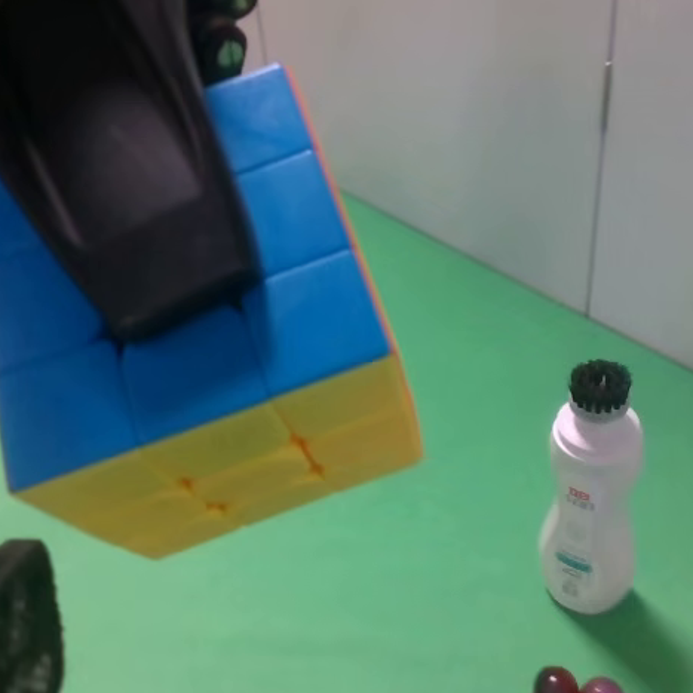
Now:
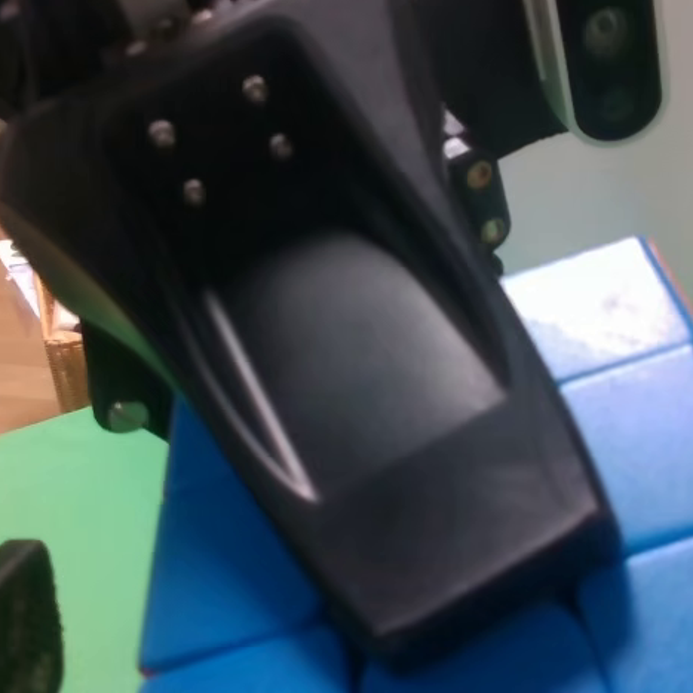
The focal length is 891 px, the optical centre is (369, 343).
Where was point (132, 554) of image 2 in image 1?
hidden
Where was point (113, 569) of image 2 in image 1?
hidden
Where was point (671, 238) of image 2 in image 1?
[572, 53]
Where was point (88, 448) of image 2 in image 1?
hidden
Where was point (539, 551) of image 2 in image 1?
moved
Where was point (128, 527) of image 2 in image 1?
hidden
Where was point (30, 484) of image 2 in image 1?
out of view
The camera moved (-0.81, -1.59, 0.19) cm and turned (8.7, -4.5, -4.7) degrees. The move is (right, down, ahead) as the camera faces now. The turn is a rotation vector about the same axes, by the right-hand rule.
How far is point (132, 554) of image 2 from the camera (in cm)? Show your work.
In image 1: hidden, so can't triangulate
Estimated depth ≈ 60.0 cm
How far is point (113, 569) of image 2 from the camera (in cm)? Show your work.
In image 1: hidden, so can't triangulate
Estimated depth ≈ 58.8 cm
